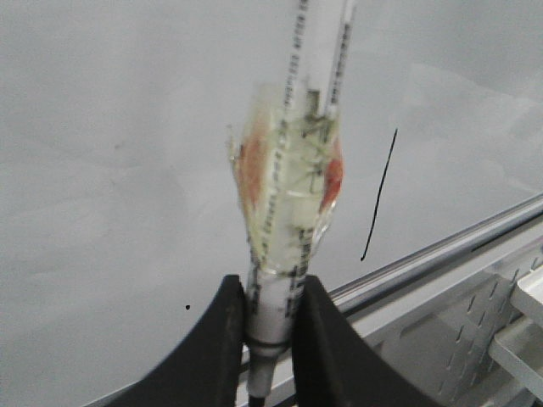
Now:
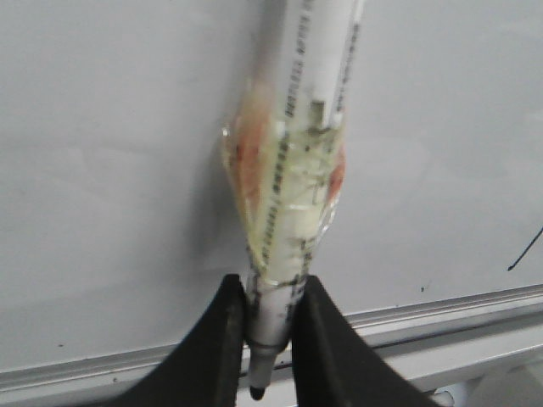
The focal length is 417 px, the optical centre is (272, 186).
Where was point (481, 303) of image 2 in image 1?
[353, 287]
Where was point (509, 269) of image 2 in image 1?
[362, 258]
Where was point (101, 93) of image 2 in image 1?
[23, 245]
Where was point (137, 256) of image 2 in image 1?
[76, 337]
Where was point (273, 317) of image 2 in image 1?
moved
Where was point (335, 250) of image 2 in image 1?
hidden
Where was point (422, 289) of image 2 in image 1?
hidden
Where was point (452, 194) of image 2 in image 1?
hidden
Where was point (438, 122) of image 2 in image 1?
hidden
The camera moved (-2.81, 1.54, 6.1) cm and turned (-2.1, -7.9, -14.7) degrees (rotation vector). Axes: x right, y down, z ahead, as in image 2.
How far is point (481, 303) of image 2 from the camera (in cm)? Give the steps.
Match in image 1: (353, 287)
Lens distortion: small
Corrected for the turn = (353, 287) rotated by (2.1, 7.9, 14.7) degrees = (385, 299)
Disparity in x = 385 - 481 = -96 px
Pixels from centre = 385 - 272 = 113 px
Depth = (focal length · move right - pixels from centre · move ahead) / disparity = (417 · (-2.81) - 113 · 6.1) / (-96) = (-1171.77 - 689.3) / (-96) = -1861.07 / (-96) = 19.4 cm
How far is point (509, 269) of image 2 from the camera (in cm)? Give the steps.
Match in image 1: (362, 258)
Lens distortion: small
Corrected for the turn = (362, 258) rotated by (2.1, 7.9, 14.7) degrees = (403, 273)
Disparity in x = 403 - 509 = -106 px
Pixels from centre = 403 - 272 = 131 px
Depth = (focal length · move right - pixels from centre · move ahead) / disparity = (417 · (-2.81) - 131 · 6.1) / (-106) = (-1171.77 - 799.1) / (-106) = -1970.87 / (-106) = 18.6 cm
